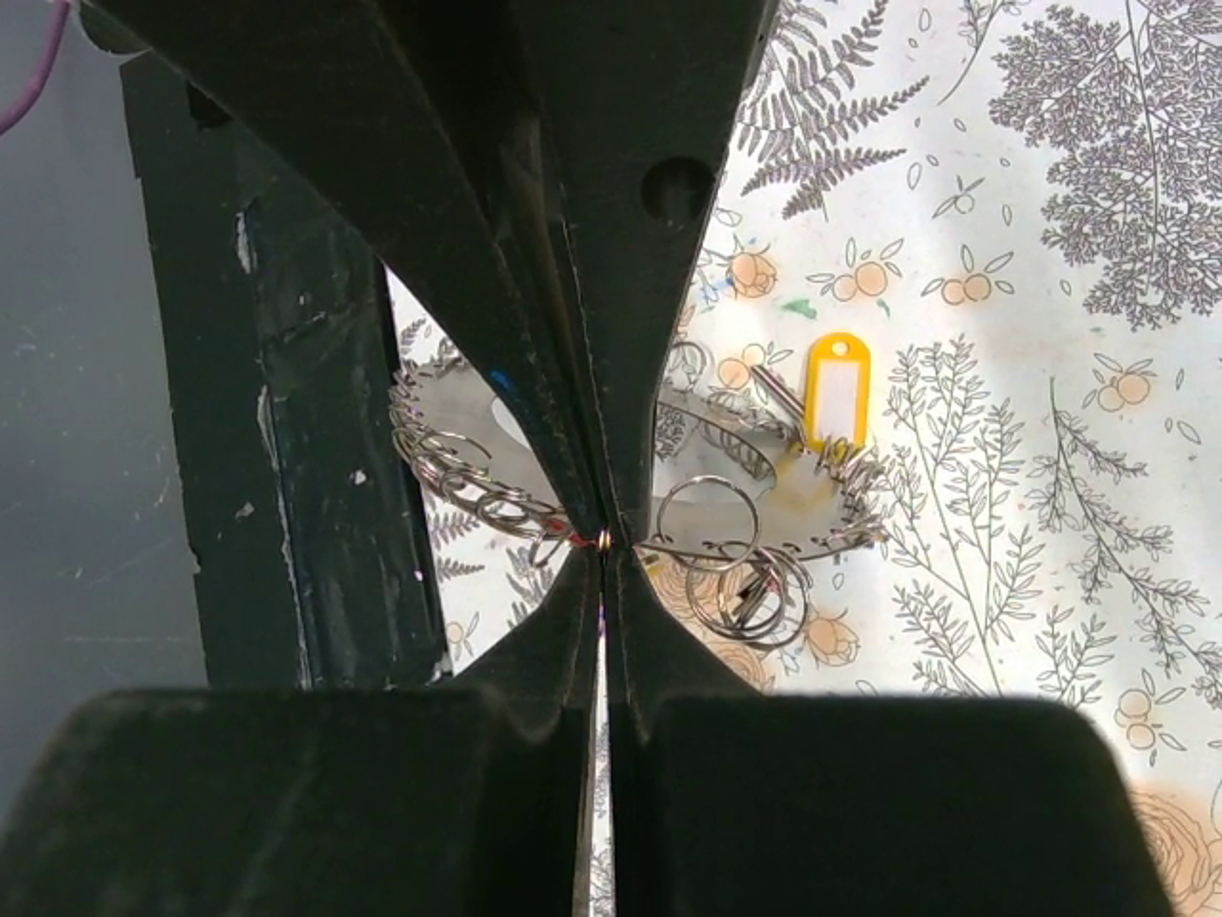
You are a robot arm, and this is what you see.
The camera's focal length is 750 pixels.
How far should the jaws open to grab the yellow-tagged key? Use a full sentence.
To fit around the yellow-tagged key, the fingers should spread 0.02 m.

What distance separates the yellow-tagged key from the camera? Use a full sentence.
Measured from the camera, the yellow-tagged key is 0.28 m away.

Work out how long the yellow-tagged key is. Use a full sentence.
Tip to tip, the yellow-tagged key measures about 0.04 m.

